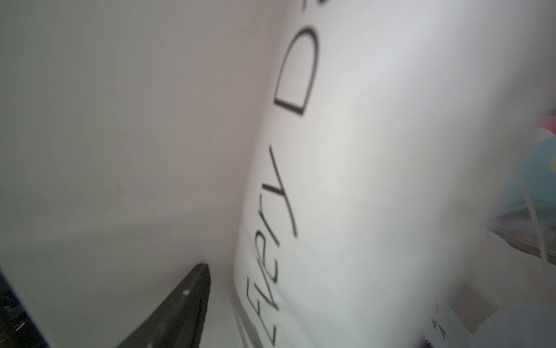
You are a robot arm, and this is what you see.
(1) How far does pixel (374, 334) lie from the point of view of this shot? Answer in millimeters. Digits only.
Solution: 60
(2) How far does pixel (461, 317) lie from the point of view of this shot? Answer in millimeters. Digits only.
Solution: 218
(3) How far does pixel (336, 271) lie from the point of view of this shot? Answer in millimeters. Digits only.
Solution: 93
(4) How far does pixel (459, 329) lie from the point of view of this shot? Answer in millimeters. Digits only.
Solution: 220
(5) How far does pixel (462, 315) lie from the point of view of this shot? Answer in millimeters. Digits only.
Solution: 218
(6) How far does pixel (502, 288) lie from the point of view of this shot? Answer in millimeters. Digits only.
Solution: 294
